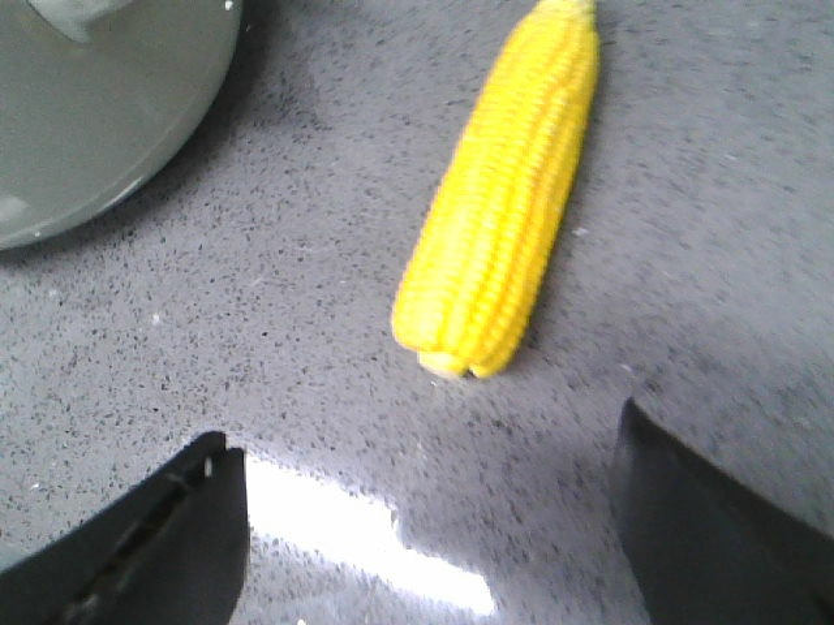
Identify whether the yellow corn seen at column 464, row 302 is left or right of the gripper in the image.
right

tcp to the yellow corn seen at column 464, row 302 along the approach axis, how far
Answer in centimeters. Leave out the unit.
12

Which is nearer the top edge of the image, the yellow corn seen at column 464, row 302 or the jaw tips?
the yellow corn seen at column 464, row 302

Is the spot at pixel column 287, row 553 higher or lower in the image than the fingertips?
lower

